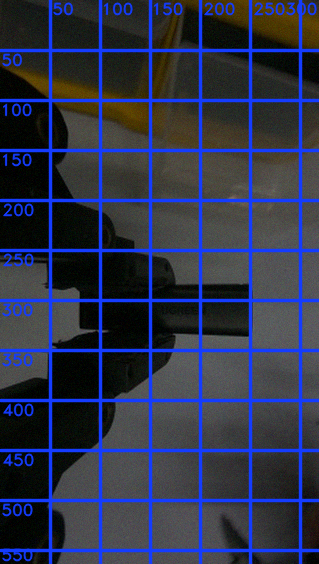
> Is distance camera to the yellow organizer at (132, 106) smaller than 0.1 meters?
no
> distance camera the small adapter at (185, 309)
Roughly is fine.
0.09 meters
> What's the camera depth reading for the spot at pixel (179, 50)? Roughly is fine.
0.15 meters
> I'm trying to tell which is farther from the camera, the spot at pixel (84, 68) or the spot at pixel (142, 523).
the spot at pixel (142, 523)
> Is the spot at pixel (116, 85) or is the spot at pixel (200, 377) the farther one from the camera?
the spot at pixel (200, 377)
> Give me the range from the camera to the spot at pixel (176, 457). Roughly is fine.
0.24 meters
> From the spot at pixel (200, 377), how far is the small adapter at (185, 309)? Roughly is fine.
0.18 meters
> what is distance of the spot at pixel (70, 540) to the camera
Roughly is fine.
0.21 meters
